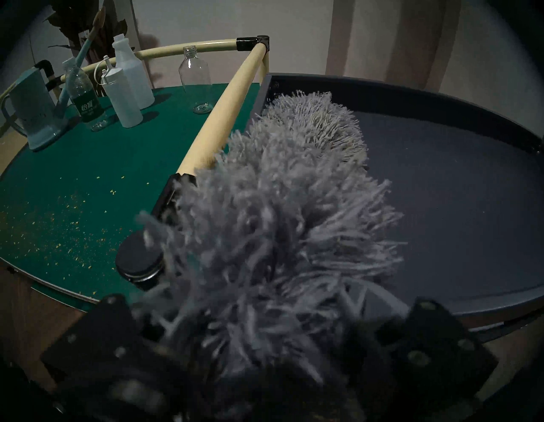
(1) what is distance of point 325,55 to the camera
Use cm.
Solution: 114.6 centimetres
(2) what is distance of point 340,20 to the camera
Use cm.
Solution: 110.8 centimetres
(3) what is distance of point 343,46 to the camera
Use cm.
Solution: 123.3 centimetres
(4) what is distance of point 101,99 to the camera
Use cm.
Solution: 57.3 centimetres
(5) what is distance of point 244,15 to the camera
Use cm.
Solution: 100.5 centimetres
